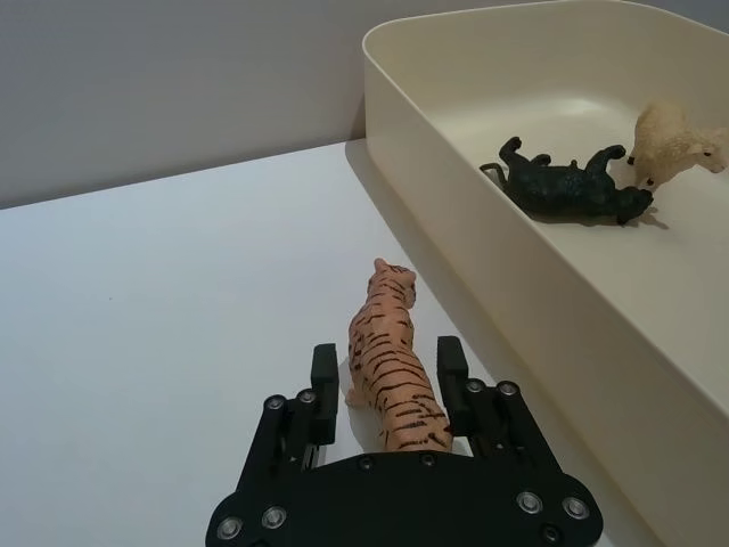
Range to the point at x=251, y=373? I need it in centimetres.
20.6 centimetres or so.
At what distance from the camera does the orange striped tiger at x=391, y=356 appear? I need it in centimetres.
Estimated at 16.0 centimetres.
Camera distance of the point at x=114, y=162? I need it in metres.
It's roughly 0.277 metres from the lens.
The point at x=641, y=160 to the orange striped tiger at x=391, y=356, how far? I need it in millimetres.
About 218 millimetres apart.
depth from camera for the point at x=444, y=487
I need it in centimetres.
Approximately 11.1 centimetres.
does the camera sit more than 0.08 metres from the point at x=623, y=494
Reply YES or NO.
YES
